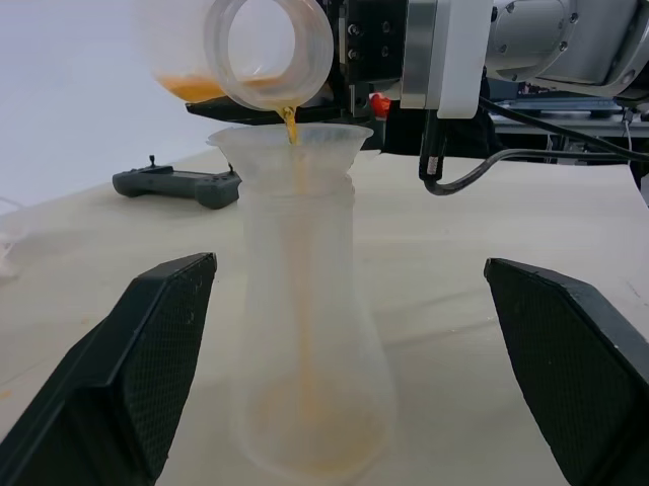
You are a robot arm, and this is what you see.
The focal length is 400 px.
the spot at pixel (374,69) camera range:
16.4 centimetres
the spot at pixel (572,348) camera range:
6.7 centimetres
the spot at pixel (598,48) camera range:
20.4 centimetres
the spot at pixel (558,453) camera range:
7.1 centimetres
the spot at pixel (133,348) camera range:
6.0 centimetres
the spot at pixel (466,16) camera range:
13.0 centimetres
